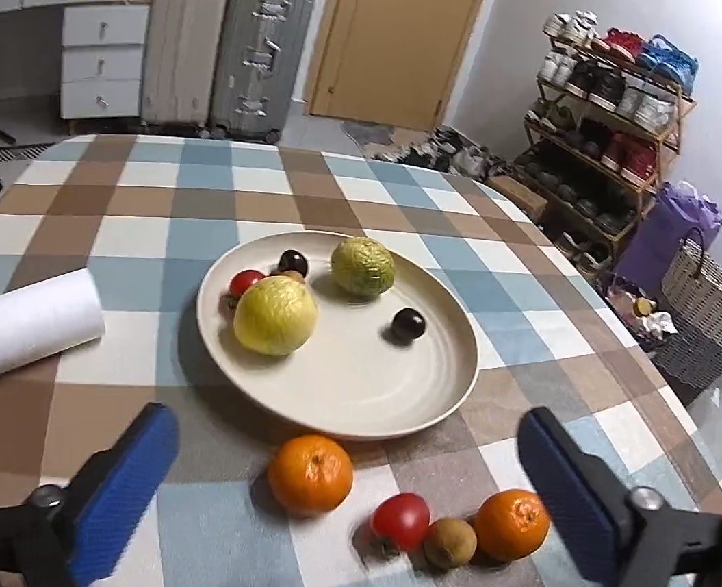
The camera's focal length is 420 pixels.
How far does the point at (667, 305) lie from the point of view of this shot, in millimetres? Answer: 929 millimetres
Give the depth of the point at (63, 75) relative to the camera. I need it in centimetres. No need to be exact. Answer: 118 centimetres
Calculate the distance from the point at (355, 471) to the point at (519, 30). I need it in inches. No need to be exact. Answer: 99 inches
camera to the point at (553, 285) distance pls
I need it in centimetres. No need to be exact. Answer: 47 centimetres
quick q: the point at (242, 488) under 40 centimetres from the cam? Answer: Yes
